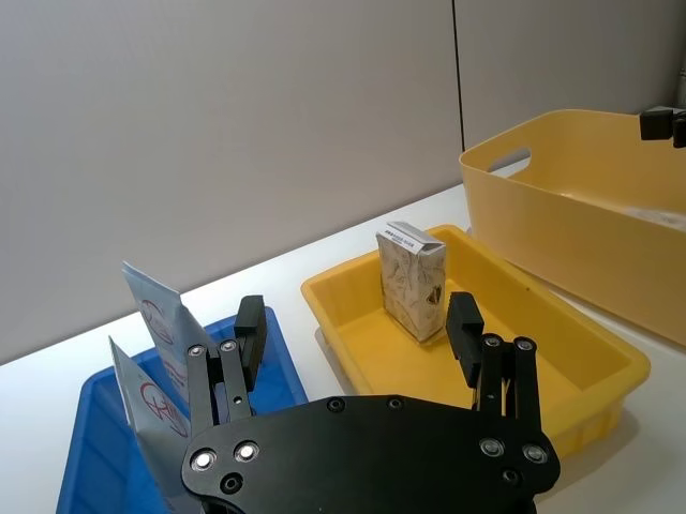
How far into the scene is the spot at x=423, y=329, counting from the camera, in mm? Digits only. 401
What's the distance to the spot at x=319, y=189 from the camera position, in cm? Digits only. 60
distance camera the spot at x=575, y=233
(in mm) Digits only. 369
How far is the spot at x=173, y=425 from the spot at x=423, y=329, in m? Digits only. 0.24
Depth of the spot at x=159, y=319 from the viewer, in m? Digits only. 0.30
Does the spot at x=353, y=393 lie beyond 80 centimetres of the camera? no
